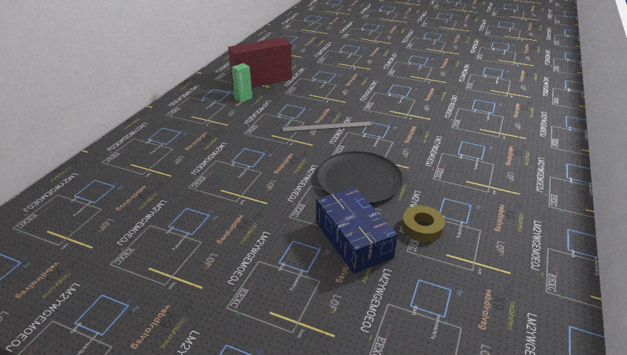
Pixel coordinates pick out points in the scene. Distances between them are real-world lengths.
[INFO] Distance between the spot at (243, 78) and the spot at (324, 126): 23 centimeters
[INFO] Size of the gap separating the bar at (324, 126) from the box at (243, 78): 16 centimeters
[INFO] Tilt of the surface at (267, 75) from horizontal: 90°
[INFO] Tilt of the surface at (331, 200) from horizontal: 0°
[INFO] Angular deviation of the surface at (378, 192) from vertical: 90°
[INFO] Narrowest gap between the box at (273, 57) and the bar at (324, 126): 21 centimeters
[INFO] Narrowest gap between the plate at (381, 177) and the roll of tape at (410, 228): 5 centimeters
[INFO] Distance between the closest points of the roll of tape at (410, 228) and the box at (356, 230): 5 centimeters
